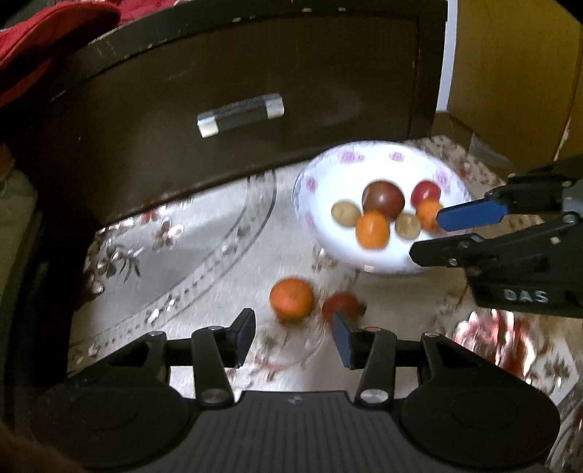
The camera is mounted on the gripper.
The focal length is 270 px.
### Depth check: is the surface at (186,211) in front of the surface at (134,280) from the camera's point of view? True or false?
false

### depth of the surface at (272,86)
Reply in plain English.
The z-distance from the camera to the surface at (272,86) is 24.8 centimetres.

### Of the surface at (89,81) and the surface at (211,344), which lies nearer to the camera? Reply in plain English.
Comparing how far the surface at (89,81) and the surface at (211,344) are from the camera, the nearer is the surface at (211,344).

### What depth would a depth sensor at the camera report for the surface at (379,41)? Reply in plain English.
The surface at (379,41) appears at a camera distance of 22.5 centimetres.

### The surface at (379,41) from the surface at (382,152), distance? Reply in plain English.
The surface at (379,41) and the surface at (382,152) sit about 13.9 centimetres from each other.

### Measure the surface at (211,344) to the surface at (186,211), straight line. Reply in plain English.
Straight-line distance, the surface at (211,344) to the surface at (186,211): 25.2 centimetres.

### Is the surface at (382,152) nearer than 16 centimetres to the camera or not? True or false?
false

